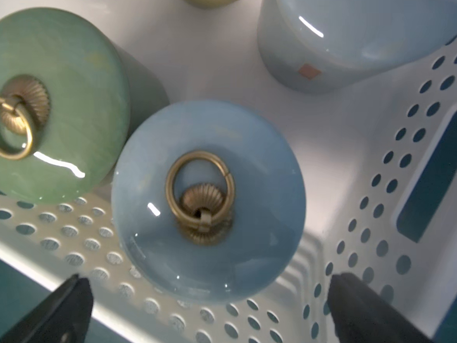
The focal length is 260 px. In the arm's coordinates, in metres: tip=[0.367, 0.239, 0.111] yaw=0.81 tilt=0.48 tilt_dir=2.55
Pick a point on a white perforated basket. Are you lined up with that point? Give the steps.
White perforated basket: at (263, 342)
Spot straight below the gripper: (207, 293)
Error right in the picture: about 0.027 m
Error up in the picture: about -0.043 m
Picture right, in the arm's axes = (cos(yaw), sin(yaw)) = (cos(0.81), sin(0.81)) = (0.689, 0.724)
Picture up, in the arm's axes = (-sin(yaw), cos(yaw)) = (-0.724, 0.689)
Move = error right * picture right + error up * picture up = 0.027 * (0.689, 0.724) + (-0.043) * (-0.724, 0.689) = (0.050, -0.010) m
New position = tip + move = (0.367, 0.239) + (0.050, -0.010) = (0.417, 0.229) m
Length of the move = sqrt(0.050^2 + (-0.010)^2) = 0.051 m
Lined up (within 0.02 m)? 0.051 >= 0.02, so no
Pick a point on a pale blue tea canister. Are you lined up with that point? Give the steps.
Pale blue tea canister: at (209, 195)
Spot straight below the gripper: (207, 293)
Error right in the picture: about 0.002 m
Error up in the picture: about 0.036 m
Picture right, in the arm's axes = (cos(yaw), sin(yaw)) = (cos(0.81), sin(0.81)) = (0.689, 0.724)
Picture up, in the arm's axes = (-sin(yaw), cos(yaw)) = (-0.724, 0.689)
Move = error right * picture right + error up * picture up = 0.002 * (0.689, 0.724) + 0.036 * (-0.724, 0.689) = (-0.025, 0.026) m
New position = tip + move = (0.367, 0.239) + (-0.025, 0.026) = (0.342, 0.265) m
Length of the move = sqrt((-0.025)^2 + 0.026^2) = 0.036 m
Lined up (within 0.02 m)? 0.036 >= 0.02, so no
